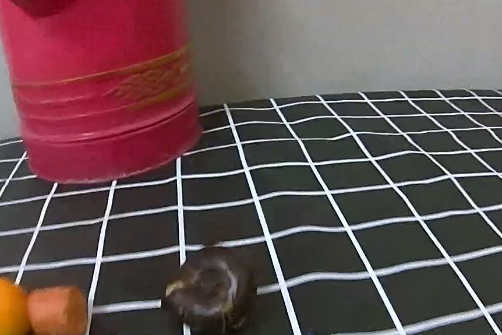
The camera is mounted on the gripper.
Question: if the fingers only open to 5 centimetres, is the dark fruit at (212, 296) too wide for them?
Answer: no

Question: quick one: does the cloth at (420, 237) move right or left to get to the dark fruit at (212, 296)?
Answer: left

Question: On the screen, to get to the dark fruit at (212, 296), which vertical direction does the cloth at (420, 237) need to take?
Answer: down

